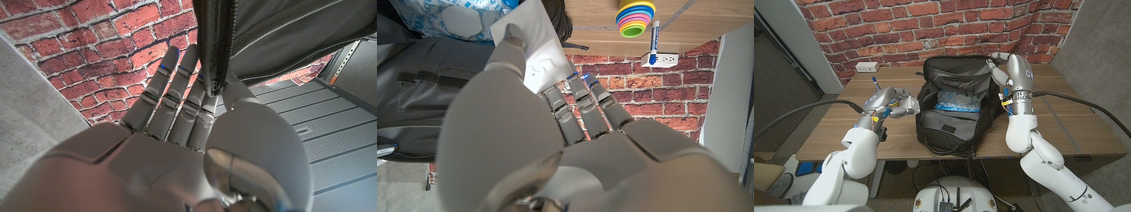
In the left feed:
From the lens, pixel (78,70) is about 25.4 in away.
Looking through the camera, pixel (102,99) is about 29.4 in away.
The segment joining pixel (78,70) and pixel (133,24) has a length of 14.5 in.
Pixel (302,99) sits 68.9 in from the camera.
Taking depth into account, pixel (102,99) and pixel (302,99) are 88.0 in apart.
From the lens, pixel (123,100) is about 29.5 in away.
